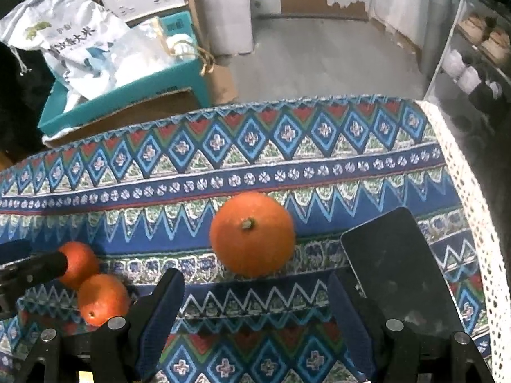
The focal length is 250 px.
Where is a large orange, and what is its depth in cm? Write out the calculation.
Position in the image: (253, 232)
Endpoints: (220, 208), (285, 262)
Span in pixels = sqrt((285 - 220)^2 + (262 - 208)^2) = 85 px
Real span ≈ 6.1 cm
Depth = focal length * real span / span in pixels = 250 * 6.1 / 85 = 17.9 cm
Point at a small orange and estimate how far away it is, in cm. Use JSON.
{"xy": [102, 296], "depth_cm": 16.4}
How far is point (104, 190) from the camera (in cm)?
24.0
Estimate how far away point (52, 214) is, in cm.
23.1
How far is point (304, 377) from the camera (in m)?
0.160
